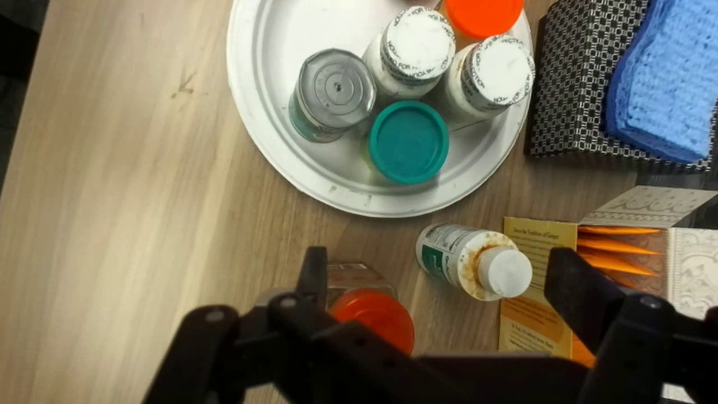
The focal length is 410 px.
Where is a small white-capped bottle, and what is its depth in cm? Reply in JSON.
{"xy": [466, 260], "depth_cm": 23.7}
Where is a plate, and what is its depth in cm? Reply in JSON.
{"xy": [270, 135], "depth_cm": 26.9}
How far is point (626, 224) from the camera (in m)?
0.25
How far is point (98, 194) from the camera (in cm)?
26.8
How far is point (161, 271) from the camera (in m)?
0.28
